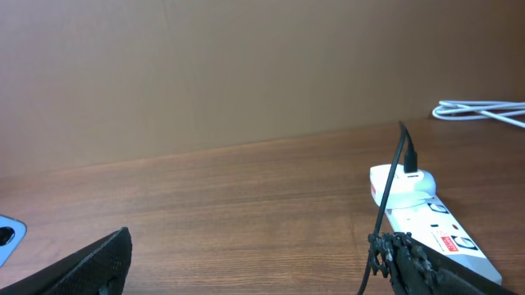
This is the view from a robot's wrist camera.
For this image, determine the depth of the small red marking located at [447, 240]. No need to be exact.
Around 26 centimeters.
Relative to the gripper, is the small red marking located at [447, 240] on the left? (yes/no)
No.
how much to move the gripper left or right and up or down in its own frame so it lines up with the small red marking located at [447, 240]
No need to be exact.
Right: 19 centimeters, down: 12 centimeters.
